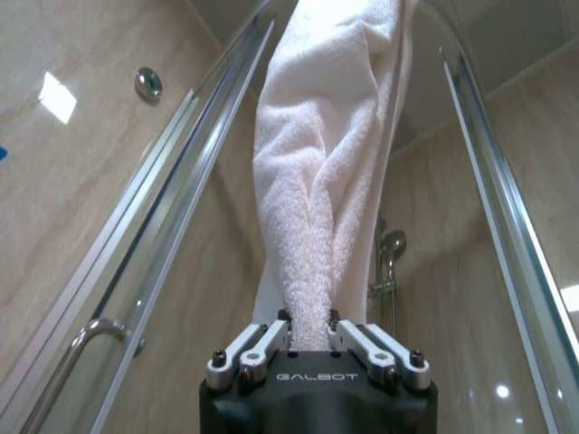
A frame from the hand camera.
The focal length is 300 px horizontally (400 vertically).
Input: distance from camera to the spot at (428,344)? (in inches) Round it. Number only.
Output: 37
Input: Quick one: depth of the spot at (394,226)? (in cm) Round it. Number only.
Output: 130
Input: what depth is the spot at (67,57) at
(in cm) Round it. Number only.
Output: 86
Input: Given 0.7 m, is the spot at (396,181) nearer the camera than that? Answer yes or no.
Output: No
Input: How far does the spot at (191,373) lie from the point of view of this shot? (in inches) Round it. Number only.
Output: 34
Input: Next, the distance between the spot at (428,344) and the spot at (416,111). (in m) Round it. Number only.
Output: 0.84
